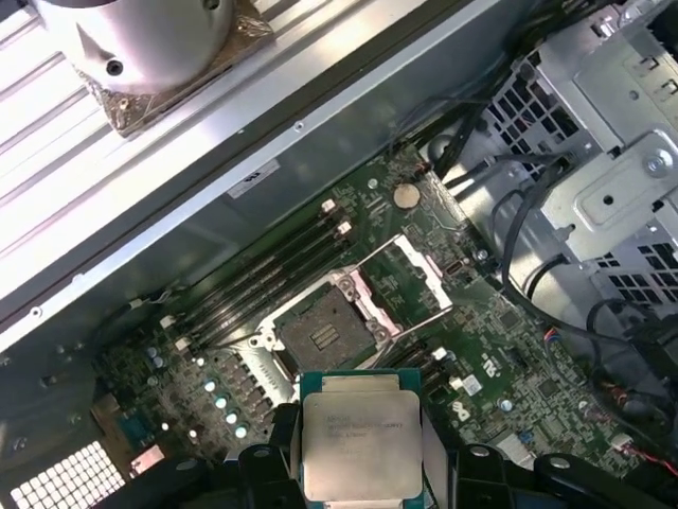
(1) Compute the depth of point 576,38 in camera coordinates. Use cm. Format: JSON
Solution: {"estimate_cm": 25.3}
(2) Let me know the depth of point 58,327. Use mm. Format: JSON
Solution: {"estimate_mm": 234}
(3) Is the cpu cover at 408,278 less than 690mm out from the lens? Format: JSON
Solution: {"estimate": true}
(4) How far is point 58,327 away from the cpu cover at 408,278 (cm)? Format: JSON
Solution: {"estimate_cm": 23.1}
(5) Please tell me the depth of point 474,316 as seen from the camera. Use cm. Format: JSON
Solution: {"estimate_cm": 32.1}
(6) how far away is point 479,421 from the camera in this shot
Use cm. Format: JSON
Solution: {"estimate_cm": 31.5}
